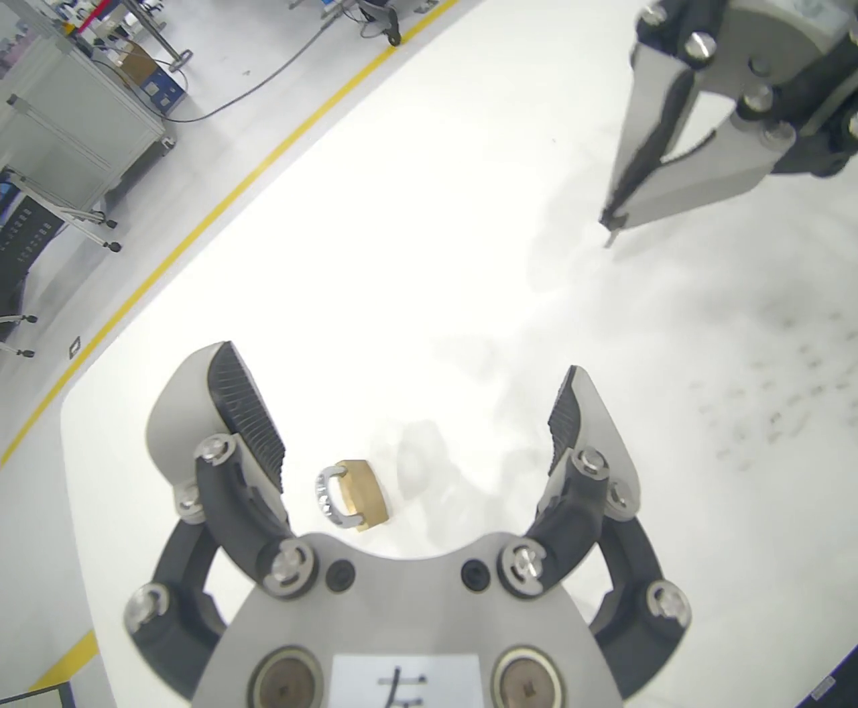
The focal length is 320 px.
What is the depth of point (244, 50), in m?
2.590
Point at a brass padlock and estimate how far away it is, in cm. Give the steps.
Position in the image: (358, 485)
Opposite edges: (336, 463), (362, 530)
Apparent span = sqrt((362 - 336)^2 + (530 - 463)^2) = 72 px
Real span ≈ 4.3 cm
Distance = focal length * real span / apparent span = 320 * 4.3 / 72 = 19.1 cm
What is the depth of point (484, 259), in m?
0.258
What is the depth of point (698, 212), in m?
0.214
